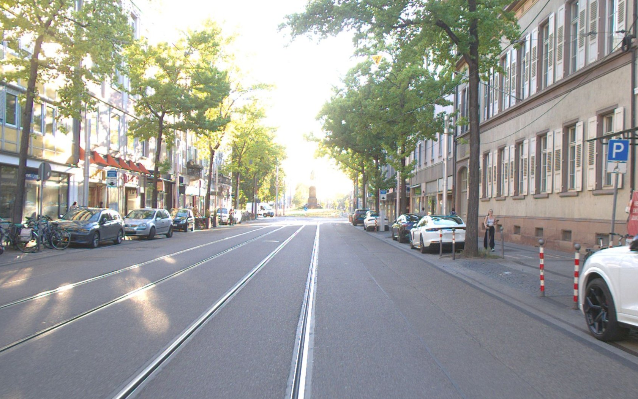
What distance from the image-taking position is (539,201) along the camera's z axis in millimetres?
25626

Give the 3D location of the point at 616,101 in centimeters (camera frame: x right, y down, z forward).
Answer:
(940, -296, 1914)

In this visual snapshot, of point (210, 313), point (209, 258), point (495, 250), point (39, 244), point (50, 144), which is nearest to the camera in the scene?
point (210, 313)

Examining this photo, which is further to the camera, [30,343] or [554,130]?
[554,130]

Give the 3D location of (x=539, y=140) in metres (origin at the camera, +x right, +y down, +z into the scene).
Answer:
(9.46, -2.43, 26.03)

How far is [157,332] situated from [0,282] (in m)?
6.52

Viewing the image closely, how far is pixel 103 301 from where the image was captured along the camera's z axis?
984cm

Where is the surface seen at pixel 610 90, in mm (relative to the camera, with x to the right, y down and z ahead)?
(9385, -3353, 19479)

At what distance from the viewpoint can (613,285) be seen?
24.7 feet

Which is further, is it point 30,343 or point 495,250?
point 495,250

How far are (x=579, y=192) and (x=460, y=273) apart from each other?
27.9ft

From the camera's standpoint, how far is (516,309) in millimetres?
10008

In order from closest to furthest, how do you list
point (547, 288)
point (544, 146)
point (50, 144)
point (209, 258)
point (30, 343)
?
point (30, 343) < point (547, 288) < point (209, 258) < point (544, 146) < point (50, 144)

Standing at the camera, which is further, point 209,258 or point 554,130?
point 554,130

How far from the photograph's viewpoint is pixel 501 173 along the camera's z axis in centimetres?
3172

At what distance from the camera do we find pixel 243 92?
180ft

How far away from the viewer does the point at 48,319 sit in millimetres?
8381

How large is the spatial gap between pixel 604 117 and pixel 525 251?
5.37 metres

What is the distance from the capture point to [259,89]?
5430cm

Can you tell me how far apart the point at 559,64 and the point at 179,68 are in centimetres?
2129

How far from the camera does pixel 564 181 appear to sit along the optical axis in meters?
23.1

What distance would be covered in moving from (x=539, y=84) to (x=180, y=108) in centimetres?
1943

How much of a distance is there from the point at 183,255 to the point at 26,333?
11.9 m
